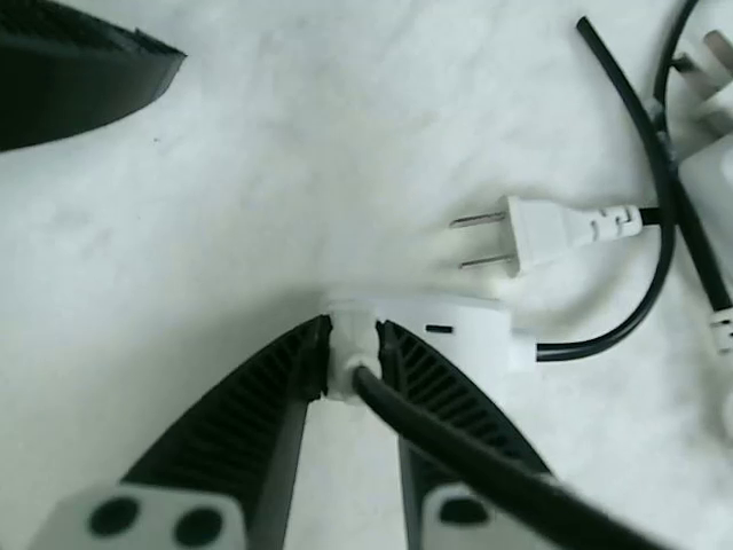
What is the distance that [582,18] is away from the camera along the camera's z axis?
0.17 meters

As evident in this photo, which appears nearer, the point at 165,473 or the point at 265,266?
the point at 165,473

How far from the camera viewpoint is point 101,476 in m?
0.15

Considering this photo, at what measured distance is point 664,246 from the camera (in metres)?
0.16

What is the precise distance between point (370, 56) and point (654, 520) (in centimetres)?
16.7

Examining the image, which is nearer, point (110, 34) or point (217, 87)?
point (110, 34)

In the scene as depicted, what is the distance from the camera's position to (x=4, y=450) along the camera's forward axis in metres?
0.15

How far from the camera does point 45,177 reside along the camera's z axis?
162 mm

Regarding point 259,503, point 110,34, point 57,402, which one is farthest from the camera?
point 57,402

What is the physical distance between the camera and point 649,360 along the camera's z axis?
0.519ft

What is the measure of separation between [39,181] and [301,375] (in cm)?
11.3

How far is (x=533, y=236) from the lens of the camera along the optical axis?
0.507 feet

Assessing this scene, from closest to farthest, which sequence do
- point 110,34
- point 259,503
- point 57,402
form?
point 259,503
point 110,34
point 57,402

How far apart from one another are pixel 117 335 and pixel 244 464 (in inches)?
3.60

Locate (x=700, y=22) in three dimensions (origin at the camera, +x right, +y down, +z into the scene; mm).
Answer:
(109, -85, 173)

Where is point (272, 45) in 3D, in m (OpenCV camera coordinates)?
(-0.034, -0.075, 0.168)

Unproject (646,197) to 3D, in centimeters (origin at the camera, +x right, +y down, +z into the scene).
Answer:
(8.5, -2.5, 16.4)

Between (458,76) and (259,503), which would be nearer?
(259,503)

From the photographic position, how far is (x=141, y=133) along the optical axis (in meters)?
0.16

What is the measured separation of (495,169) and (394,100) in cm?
3.9

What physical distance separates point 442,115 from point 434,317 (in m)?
0.07

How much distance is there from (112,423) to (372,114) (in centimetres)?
12.4

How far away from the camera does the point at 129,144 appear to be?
16.4 centimetres
